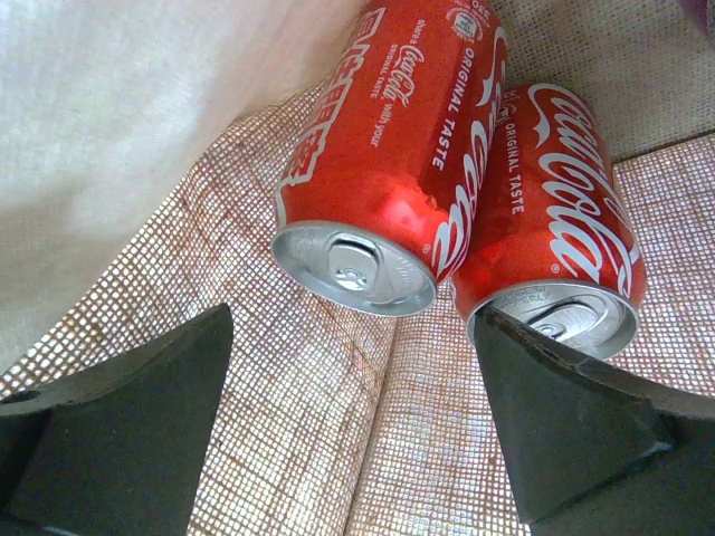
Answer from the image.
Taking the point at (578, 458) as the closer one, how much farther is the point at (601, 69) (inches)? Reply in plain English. About 4.0 inches further away.
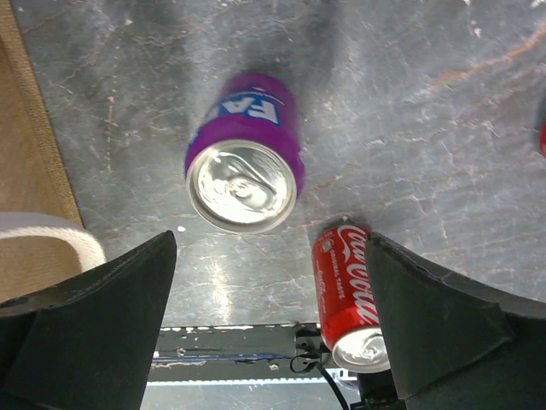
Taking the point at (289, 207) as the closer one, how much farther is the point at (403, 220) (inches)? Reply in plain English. About 5.6 inches further away.
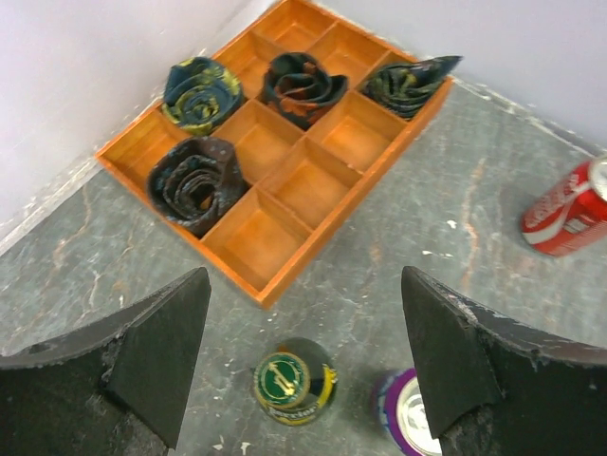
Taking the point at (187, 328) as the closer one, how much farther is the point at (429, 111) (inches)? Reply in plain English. About 12.3 inches further away.
